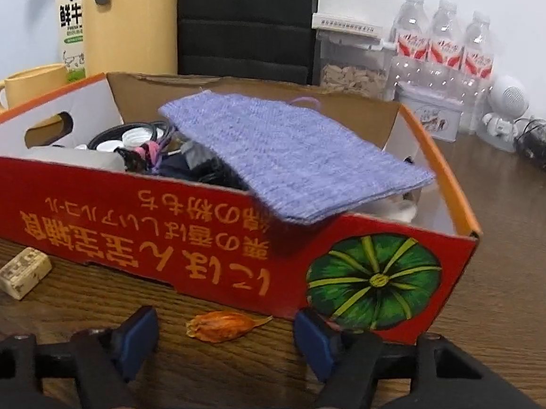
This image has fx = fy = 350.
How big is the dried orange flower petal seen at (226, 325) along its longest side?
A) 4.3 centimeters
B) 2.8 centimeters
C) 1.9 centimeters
A
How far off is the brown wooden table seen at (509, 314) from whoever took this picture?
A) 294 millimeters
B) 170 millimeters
B
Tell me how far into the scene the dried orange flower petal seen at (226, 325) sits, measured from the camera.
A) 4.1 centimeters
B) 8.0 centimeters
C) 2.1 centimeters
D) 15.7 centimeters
D
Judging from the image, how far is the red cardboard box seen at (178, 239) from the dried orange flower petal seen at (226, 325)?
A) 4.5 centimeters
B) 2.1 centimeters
A
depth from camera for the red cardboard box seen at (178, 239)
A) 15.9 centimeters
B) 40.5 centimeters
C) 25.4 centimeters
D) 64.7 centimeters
A
